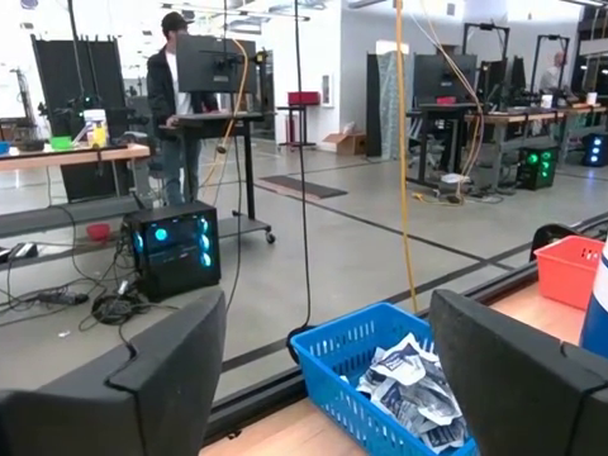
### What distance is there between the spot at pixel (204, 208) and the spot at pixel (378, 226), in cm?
137.6 cm

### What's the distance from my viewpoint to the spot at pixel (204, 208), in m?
2.243 m

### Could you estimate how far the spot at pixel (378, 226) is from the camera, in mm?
3071 mm

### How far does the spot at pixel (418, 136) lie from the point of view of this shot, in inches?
163.6 in

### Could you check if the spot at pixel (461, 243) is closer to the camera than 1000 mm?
Nope

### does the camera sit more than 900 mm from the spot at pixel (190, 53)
Yep

